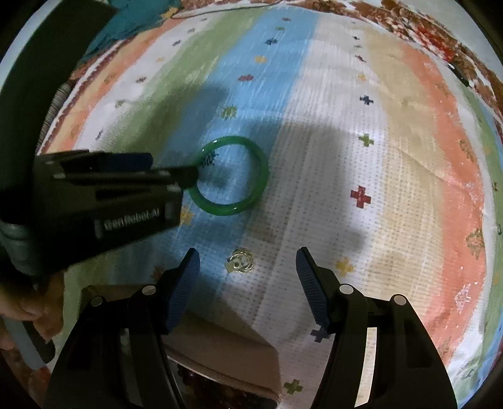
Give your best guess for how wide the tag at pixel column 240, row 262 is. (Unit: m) 0.021 m.
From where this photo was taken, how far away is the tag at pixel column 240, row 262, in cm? 14.3 cm.
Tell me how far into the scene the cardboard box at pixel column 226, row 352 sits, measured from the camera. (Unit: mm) 94 mm.
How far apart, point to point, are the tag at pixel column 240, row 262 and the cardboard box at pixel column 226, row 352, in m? 0.068 m.
